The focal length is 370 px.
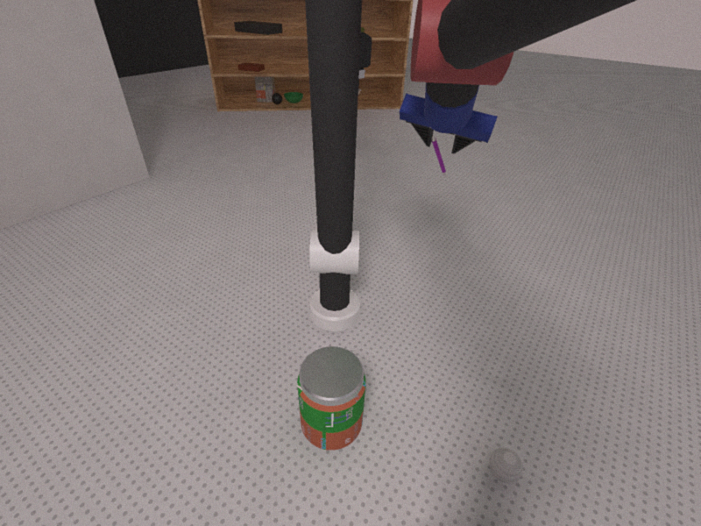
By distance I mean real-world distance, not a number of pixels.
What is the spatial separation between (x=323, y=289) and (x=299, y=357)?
121 millimetres

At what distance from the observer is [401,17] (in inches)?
69.09

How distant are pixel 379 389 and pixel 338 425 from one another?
0.133 m

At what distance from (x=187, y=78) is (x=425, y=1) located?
8.008ft

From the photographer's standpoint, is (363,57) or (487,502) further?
(363,57)

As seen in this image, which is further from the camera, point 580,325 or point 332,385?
point 580,325

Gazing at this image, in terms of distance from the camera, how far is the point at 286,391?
57.4 cm

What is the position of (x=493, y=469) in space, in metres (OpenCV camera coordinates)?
(0.180, 0.259, 0.467)

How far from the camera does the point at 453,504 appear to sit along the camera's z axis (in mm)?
455

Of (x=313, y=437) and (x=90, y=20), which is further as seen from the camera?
(x=90, y=20)

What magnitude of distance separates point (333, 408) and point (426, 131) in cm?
39.1

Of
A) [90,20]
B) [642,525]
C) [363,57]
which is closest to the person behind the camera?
[642,525]

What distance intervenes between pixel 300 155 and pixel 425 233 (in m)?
0.627

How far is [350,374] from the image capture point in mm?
461

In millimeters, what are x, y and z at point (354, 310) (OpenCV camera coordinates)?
(7, 86, 670)

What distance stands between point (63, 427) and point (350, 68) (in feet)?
1.972

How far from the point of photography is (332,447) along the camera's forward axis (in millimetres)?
493

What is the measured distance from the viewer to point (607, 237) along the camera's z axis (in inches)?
37.91

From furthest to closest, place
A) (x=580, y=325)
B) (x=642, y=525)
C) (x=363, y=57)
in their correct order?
(x=363, y=57)
(x=580, y=325)
(x=642, y=525)

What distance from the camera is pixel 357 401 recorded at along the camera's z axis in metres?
0.454

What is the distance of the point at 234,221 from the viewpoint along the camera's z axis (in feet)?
3.181

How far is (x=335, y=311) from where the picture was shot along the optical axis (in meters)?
0.666

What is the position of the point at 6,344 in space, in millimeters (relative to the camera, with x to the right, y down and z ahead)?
(-581, 138, 628)
